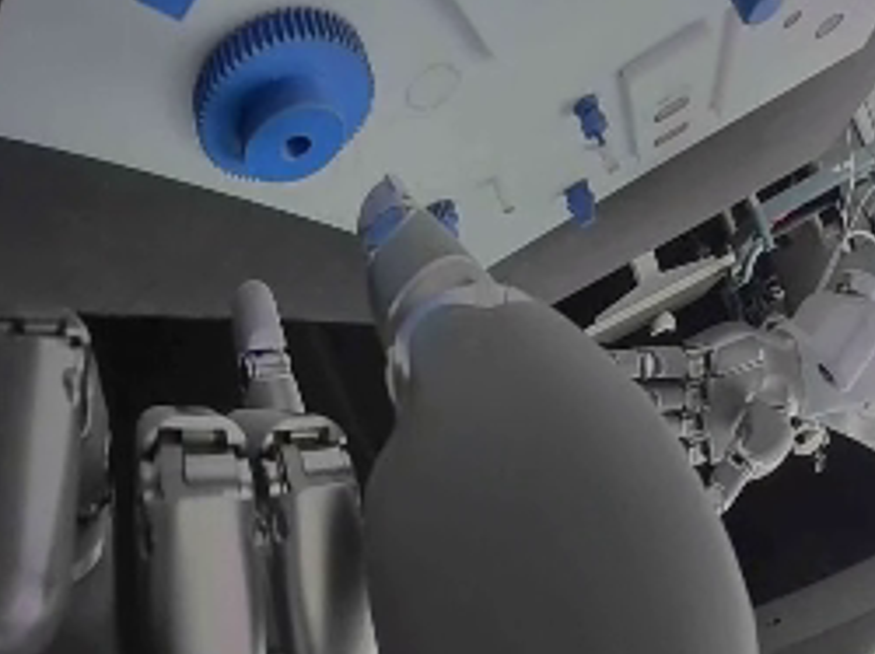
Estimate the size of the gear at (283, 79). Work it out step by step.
Physical size ≈ 4.8 cm
Edges: (283, 8), (283, 183)
Size in the image = 183 - 8 = 175 px
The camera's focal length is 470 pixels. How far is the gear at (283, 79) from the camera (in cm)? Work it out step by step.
Distance from the camera = focal length * physical size / size in the image = 470 * 4.8 / 175 = 12.9 cm
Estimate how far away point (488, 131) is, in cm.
21.6
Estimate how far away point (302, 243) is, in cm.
26.6
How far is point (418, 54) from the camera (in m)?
0.15
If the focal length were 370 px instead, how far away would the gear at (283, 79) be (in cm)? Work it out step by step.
Distance from the camera = focal length * physical size / size in the image = 370 * 4.8 / 175 = 10.1 cm
